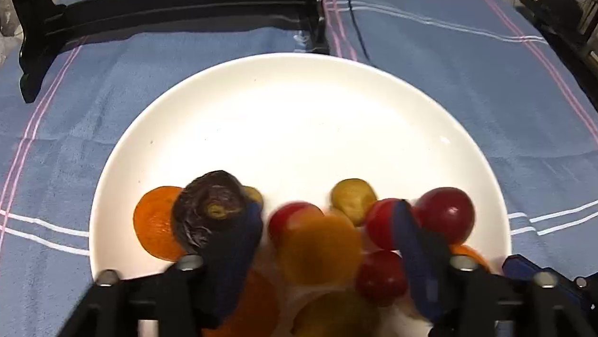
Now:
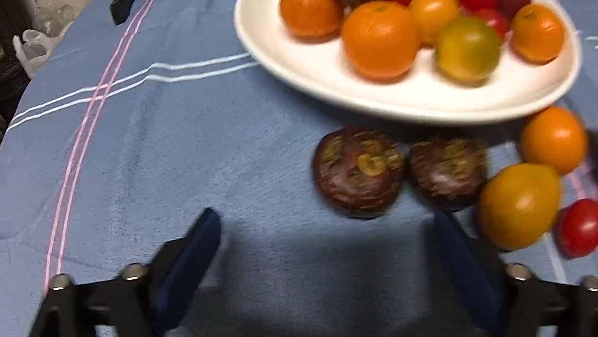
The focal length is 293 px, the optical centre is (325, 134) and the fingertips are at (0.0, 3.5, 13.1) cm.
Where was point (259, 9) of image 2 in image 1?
[123, 194]
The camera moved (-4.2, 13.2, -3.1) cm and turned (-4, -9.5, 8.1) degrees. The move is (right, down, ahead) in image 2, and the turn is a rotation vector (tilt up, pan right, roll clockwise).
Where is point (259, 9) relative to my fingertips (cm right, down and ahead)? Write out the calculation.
In image 1: (123, 194)
Lens distortion: too large to triangulate
Depth by eye ≈ 19.9 cm
Right of the camera ≈ -5.0 cm
Down from the camera ≈ -9.2 cm
From the fingertips = (right, down, depth) - fingertips = (-5.0, -9.2, 19.9) - (0.0, 3.5, 13.1) = (-5.0, -12.7, 6.8) cm
Between the fingers? no
